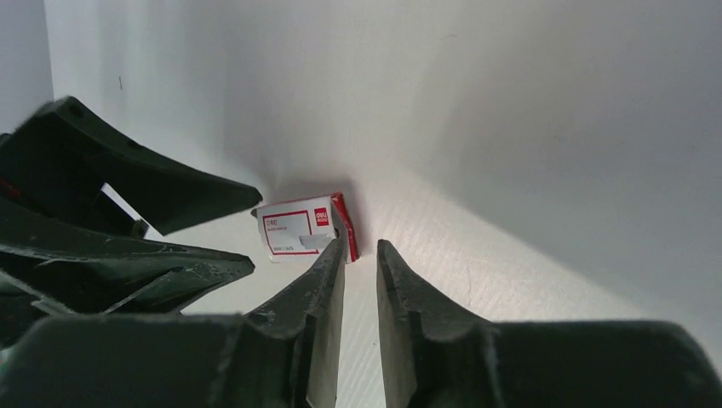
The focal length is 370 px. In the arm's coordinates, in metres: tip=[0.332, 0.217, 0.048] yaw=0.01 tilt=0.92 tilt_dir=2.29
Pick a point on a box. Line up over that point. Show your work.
Box: at (299, 228)
Going straight down, the gripper lands at: (414, 223)
Offset right in the image: about -0.067 m
Offset up in the image: about -0.011 m
Image right, in the arm's axes = (cos(yaw), sin(yaw)) = (cos(0.01), sin(0.01)) = (1.000, 0.010)
Image up, in the arm's axes = (-sin(yaw), cos(yaw)) = (-0.010, 1.000)
Move = offset right * image right + offset up * image up = -0.067 * (1.000, 0.010) + (-0.011) * (-0.010, 1.000) = (-0.067, -0.012) m
Goal = tip + move = (0.332, 0.217) + (-0.067, -0.012) = (0.265, 0.205) m
Distance to move = sqrt((-0.067)^2 + (-0.012)^2) = 0.068 m
Lined up to begin with (within 0.02 m)? 0.068 >= 0.02, so no
